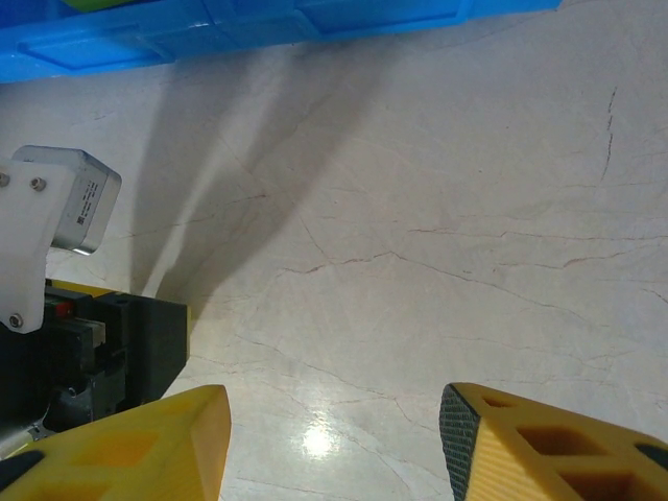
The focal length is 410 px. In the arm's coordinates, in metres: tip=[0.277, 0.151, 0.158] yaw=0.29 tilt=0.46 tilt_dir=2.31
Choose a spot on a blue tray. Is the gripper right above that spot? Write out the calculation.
Blue tray: at (313, 20)
Spot straight below the gripper: (387, 300)
Error right in the image ≈ -0.030 m
Error up in the image ≈ 0.138 m
Image right, in the arm's axes = (cos(yaw), sin(yaw)) = (cos(0.29), sin(0.29)) = (0.958, 0.286)
Image up, in the arm's axes = (-sin(yaw), cos(yaw)) = (-0.286, 0.958)
Move = error right * image right + error up * image up = -0.030 * (0.958, 0.286) + 0.138 * (-0.286, 0.958) = (-0.068, 0.124) m
New position = tip + move = (0.277, 0.151) + (-0.068, 0.124) = (0.209, 0.275) m
Length of the move = sqrt((-0.068)^2 + 0.124^2) = 0.141 m
Lined up (within 0.02 m)? 0.141 >= 0.02, so no
